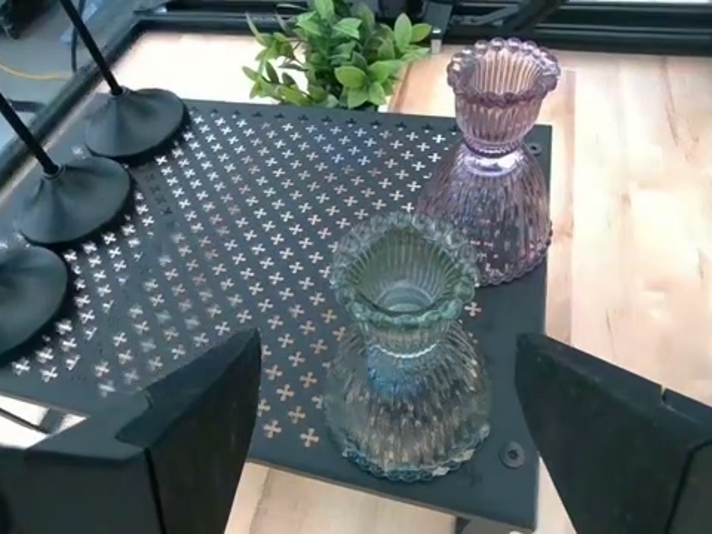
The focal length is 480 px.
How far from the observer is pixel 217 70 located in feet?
2.037

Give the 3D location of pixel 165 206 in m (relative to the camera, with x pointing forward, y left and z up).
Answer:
(0.277, 0.111, 0.035)

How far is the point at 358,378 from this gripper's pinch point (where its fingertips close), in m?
0.089

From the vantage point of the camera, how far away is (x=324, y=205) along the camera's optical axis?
0.871 feet

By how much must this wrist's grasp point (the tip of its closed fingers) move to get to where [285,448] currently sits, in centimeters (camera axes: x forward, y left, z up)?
(7.9, 3.6, -5.2)

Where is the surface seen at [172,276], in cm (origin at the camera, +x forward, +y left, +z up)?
(24.5, 9.4, -0.5)

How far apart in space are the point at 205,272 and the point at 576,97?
17.51 inches

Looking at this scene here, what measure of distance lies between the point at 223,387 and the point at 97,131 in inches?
11.42

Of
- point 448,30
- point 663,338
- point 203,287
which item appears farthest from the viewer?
point 448,30

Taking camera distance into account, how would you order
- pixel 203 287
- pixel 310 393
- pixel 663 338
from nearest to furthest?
pixel 310 393
pixel 203 287
pixel 663 338

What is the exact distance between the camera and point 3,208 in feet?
0.939

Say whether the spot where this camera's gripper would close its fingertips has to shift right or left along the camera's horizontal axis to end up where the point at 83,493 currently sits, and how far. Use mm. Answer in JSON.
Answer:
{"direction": "left", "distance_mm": 35}

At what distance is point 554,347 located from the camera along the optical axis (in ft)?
0.306

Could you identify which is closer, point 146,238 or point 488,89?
point 488,89

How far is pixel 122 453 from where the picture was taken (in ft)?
0.185

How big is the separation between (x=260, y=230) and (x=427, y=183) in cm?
9.3

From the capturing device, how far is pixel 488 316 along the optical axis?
217mm

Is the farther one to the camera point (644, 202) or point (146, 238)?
point (644, 202)

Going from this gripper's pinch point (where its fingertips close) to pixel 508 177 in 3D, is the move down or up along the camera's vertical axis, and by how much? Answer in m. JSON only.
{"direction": "up", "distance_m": 0.059}

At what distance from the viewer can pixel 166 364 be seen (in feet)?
0.706

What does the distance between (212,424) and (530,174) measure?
0.608 ft

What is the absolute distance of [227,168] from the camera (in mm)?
293

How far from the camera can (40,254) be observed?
24.8 cm

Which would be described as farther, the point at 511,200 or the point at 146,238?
the point at 146,238

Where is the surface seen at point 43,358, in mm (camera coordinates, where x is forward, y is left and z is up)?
(223, 148, -43)

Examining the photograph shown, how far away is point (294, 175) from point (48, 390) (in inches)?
6.52

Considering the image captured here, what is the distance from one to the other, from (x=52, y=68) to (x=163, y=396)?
3060mm
